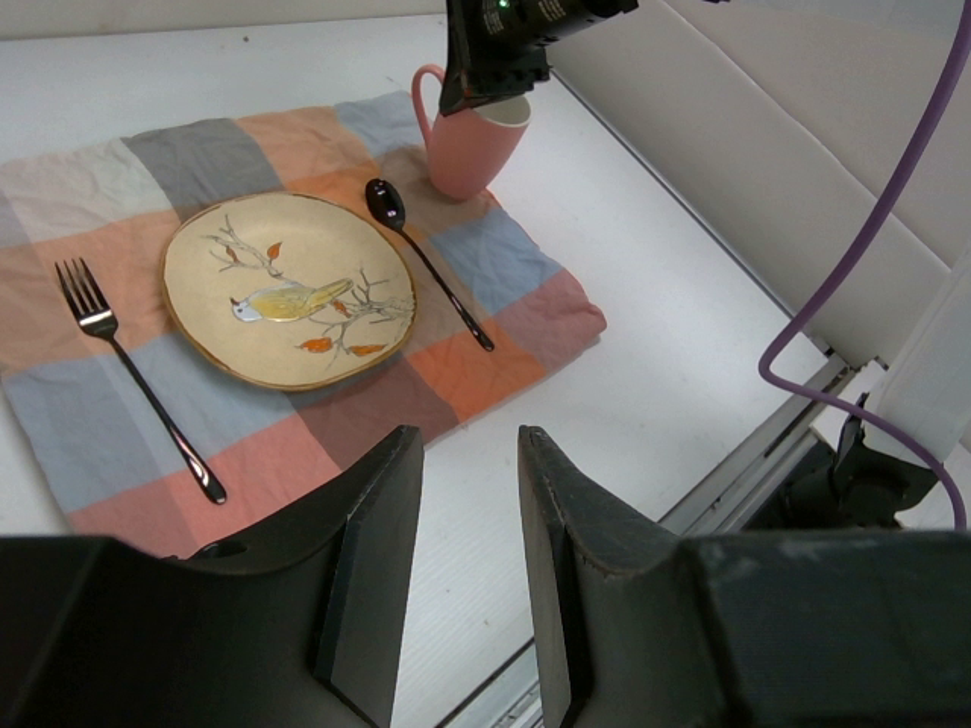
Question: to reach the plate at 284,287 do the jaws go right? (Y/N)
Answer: N.

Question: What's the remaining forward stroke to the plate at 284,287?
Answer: 28 cm.

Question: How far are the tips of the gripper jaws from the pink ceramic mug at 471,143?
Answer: 45 cm.

